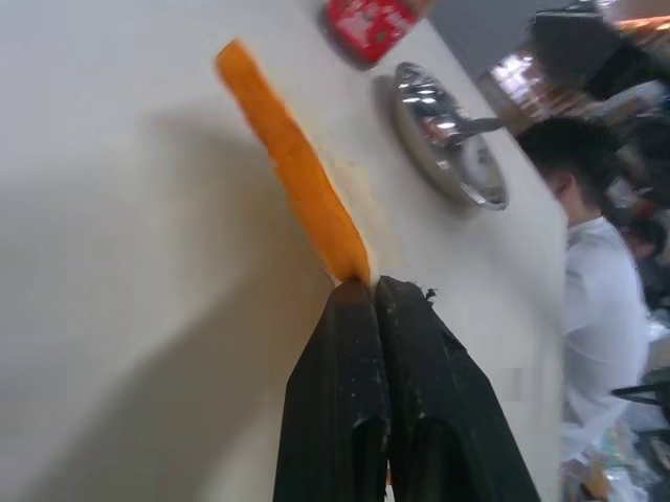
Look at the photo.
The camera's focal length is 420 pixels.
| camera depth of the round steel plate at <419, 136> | 28.8cm |
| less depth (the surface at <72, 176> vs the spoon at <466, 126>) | the surface at <72, 176> |
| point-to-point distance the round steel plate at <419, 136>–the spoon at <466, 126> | 10.7cm |
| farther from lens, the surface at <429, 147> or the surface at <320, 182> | the surface at <429, 147> |
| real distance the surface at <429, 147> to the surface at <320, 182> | 19.7cm |
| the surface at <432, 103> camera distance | 35.7cm |
